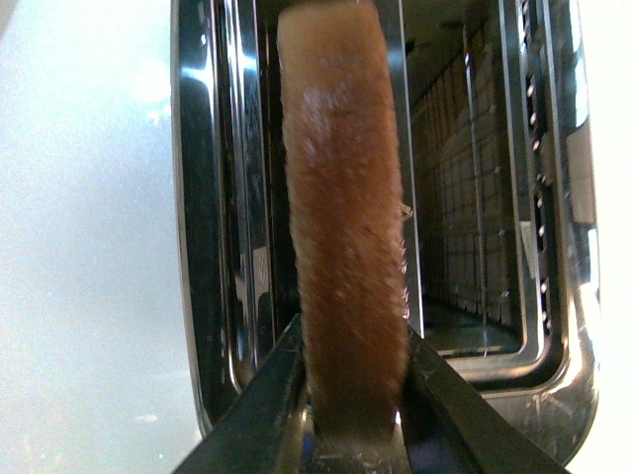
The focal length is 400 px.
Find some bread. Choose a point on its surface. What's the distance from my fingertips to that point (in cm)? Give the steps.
Where the fingertips would meet: at (347, 329), depth ≈ 10.0 cm
Bread: at (341, 218), depth ≈ 6.9 cm
Forward = object depth - fingertip depth = 6.9 - 10.0 = -3.1 cm
Right of the fingertips ≈ -0.3 cm
Down from the fingertips ≈ -2.6 cm
Straight-line distance = √(forward² + right² + down²) = √((-3.1)² + (-0.3)² + (-2.6)²) = 4.1 cm
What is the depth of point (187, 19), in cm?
13.5
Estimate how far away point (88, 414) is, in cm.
31.3
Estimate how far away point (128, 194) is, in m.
0.320
